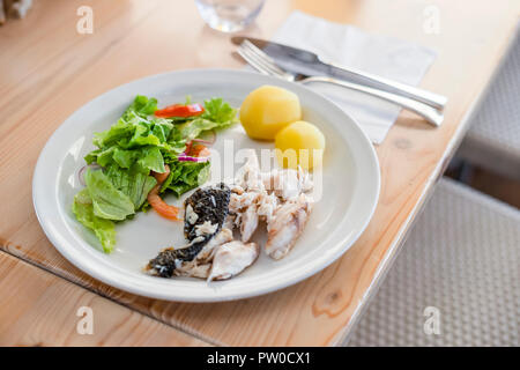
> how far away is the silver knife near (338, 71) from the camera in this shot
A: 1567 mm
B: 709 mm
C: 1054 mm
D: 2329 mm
B: 709 mm
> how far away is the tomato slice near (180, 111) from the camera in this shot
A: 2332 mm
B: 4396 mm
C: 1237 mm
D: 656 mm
D: 656 mm
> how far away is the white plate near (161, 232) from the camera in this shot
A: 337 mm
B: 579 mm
B: 579 mm
